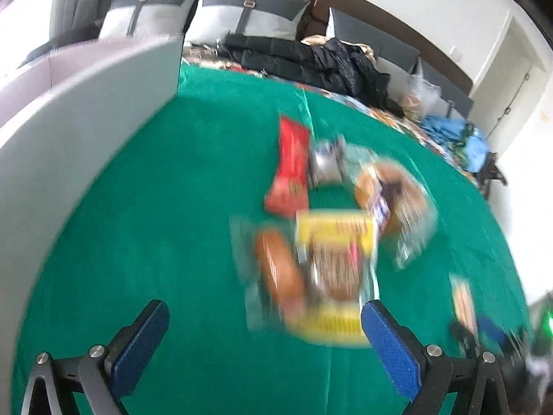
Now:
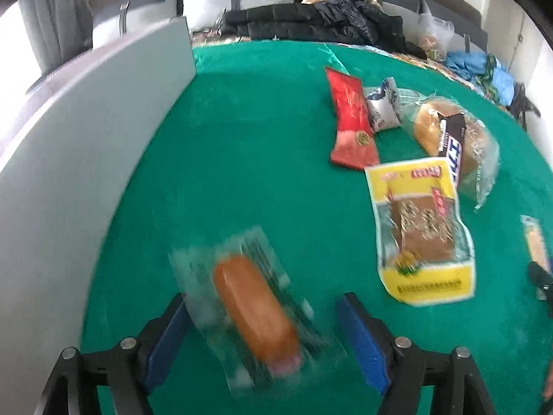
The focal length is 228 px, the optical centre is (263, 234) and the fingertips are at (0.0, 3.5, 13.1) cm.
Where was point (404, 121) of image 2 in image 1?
[346, 178]
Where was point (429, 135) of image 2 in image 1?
[366, 195]
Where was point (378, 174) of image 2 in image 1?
[306, 221]
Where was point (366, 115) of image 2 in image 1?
[305, 167]
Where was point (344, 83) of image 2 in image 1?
[293, 134]
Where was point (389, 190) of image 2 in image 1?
[311, 237]
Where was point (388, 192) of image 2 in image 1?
[309, 239]
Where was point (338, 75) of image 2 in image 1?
[290, 124]
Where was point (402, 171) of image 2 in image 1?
[327, 223]
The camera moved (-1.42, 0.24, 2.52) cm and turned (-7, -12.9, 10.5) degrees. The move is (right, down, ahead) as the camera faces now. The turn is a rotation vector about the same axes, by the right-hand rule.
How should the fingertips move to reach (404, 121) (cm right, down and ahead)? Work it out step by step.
Match in image 1: (346, 178)
Lens distortion: too large to triangulate
Estimated depth ≈ 17.9 cm
Right of the camera ≈ 14.5 cm
Down from the camera ≈ -11.7 cm
Offset = (right, down, depth) - fingertips = (14.5, -11.7, 17.9) - (0.0, 3.5, 13.1) = (14.5, -15.2, 4.8) cm
Between the fingers? no
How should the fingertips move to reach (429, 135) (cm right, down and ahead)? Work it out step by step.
Match in image 1: (366, 195)
Lens distortion: too large to triangulate
Estimated depth ≈ 16.2 cm
Right of the camera ≈ 16.2 cm
Down from the camera ≈ -9.7 cm
Offset = (right, down, depth) - fingertips = (16.2, -9.7, 16.2) - (0.0, 3.5, 13.1) = (16.2, -13.2, 3.1) cm
Between the fingers? no
